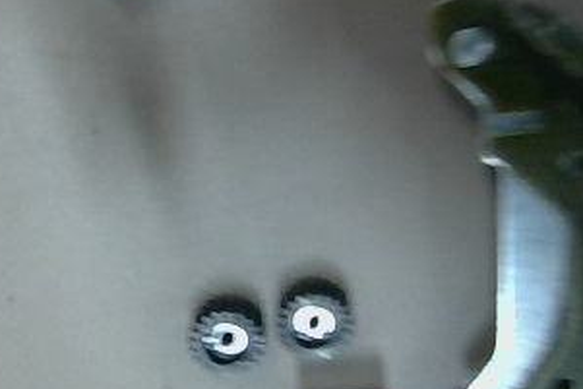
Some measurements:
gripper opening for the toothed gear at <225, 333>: 2.1 centimetres
